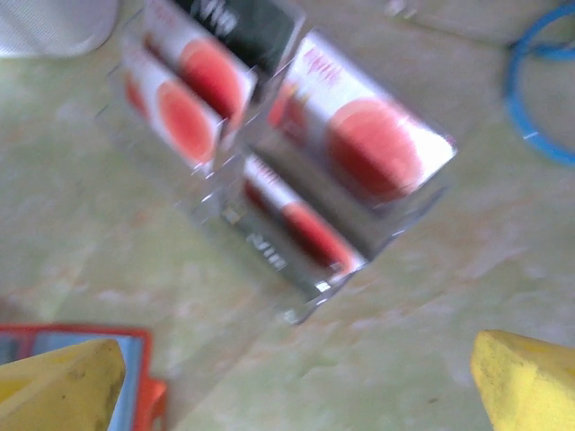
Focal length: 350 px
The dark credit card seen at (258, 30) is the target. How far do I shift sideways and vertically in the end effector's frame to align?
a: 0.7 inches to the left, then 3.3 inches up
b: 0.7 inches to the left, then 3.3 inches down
a
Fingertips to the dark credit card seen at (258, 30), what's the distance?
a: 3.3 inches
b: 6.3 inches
b
